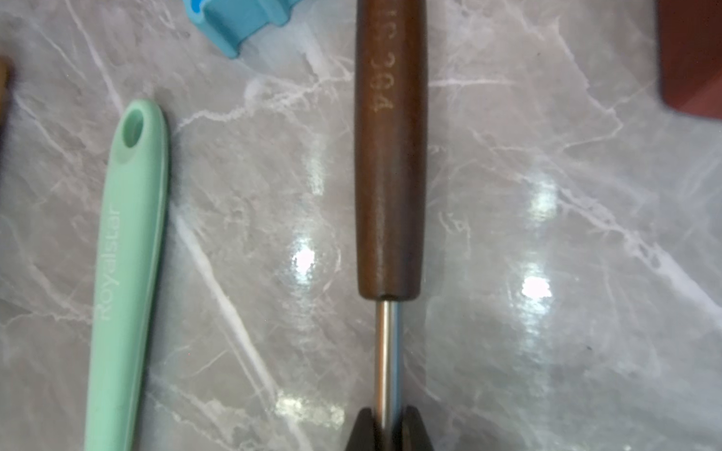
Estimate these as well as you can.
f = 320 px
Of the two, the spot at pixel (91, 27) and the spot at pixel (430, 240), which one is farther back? The spot at pixel (91, 27)
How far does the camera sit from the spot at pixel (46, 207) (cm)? Approx. 13.6cm
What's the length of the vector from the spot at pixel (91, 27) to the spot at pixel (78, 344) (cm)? Approx. 11.4cm
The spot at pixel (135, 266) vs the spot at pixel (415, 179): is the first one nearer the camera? Nope
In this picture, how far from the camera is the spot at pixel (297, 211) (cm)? Approx. 11.2cm
